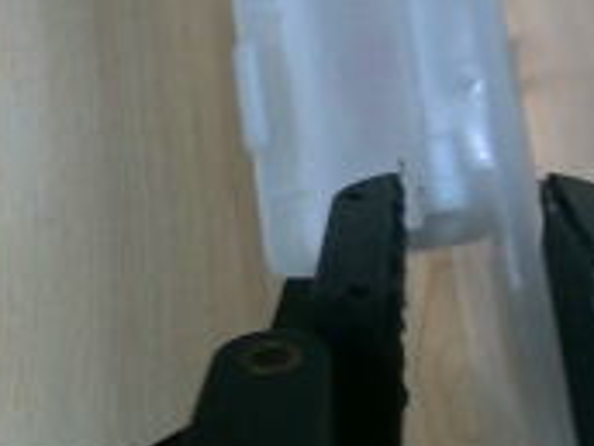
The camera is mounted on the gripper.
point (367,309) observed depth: 0.08 m
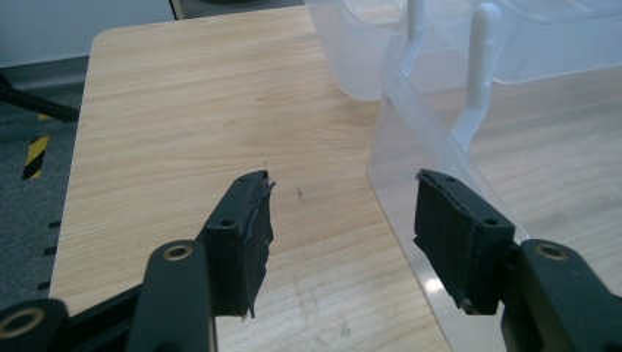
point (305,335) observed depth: 0.19 m
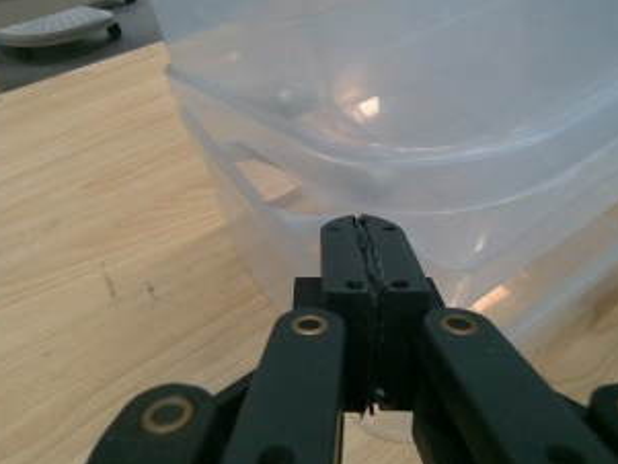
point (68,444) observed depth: 0.21 m
